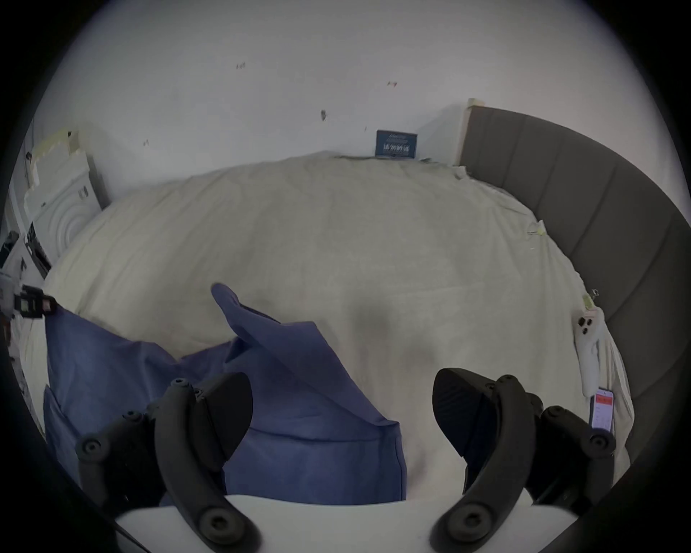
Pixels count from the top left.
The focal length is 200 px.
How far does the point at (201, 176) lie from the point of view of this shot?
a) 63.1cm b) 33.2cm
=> a
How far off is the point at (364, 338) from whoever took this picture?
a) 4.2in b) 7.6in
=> b
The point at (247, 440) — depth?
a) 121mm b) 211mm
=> a
